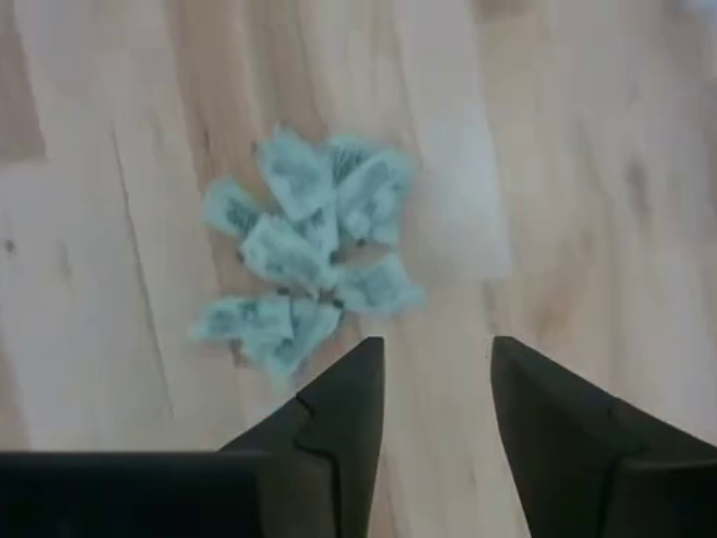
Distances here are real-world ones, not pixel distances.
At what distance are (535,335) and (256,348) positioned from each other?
167 millimetres

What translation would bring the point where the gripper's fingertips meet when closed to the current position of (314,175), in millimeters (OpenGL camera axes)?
(-43, 71, -167)

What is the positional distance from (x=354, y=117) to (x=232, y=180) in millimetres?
80

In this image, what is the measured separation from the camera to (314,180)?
0.275 m

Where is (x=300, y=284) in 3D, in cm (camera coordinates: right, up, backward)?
(-3.3, -0.9, -28.5)

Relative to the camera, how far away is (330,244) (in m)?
0.275

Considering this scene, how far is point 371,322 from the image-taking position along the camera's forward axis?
11.50 inches

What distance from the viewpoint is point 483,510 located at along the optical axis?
292 millimetres

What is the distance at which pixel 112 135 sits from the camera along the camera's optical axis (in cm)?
29.8

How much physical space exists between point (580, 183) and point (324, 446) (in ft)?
0.878

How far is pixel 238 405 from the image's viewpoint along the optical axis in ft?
0.985

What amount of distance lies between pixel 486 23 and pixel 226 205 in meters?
0.184

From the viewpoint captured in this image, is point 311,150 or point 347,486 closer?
point 347,486

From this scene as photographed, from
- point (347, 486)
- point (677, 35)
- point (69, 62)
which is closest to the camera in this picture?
point (347, 486)

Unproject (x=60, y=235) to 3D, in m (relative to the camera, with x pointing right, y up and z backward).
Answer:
(-0.179, 0.020, -0.304)

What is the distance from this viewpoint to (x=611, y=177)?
27.8 cm

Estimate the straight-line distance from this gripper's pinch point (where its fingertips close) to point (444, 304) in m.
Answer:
0.183

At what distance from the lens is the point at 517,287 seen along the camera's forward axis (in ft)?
0.934

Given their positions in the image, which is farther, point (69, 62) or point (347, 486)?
point (69, 62)

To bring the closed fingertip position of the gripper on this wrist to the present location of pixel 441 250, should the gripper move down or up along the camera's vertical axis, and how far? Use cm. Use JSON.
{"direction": "up", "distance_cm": 3.0}

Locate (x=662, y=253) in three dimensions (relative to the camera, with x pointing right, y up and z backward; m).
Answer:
(0.182, 0.009, -0.277)

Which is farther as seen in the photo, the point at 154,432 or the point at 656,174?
the point at 154,432

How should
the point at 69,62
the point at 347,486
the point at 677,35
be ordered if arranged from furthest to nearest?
1. the point at 69,62
2. the point at 677,35
3. the point at 347,486

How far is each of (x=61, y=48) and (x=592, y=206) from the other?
12.92 inches

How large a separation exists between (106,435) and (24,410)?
5.3cm

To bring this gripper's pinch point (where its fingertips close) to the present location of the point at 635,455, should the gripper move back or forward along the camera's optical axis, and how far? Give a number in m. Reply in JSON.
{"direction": "back", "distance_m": 0.052}

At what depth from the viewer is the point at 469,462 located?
0.291 metres
